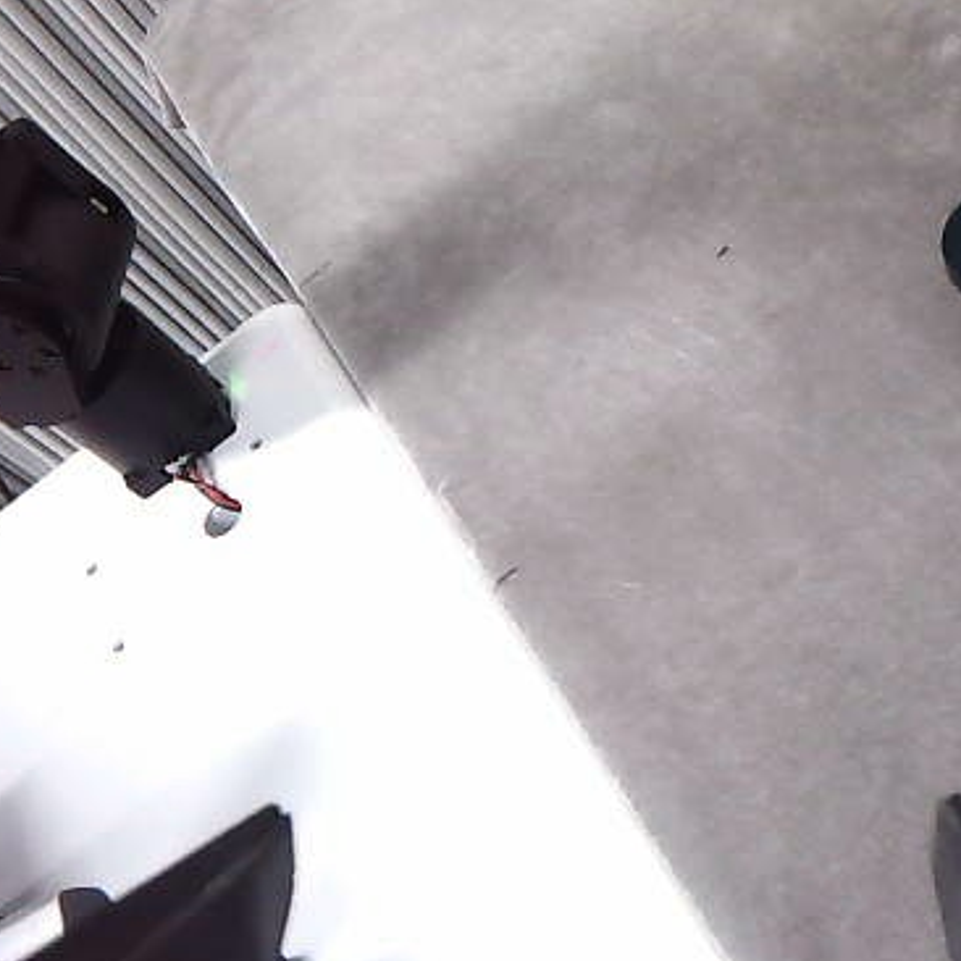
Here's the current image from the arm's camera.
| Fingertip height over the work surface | 23.0 cm |
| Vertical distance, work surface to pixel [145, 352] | 5.9 cm |
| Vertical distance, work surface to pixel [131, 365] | 6.2 cm |
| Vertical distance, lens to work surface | 34.2 cm |
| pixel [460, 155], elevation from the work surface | 0.0 cm |
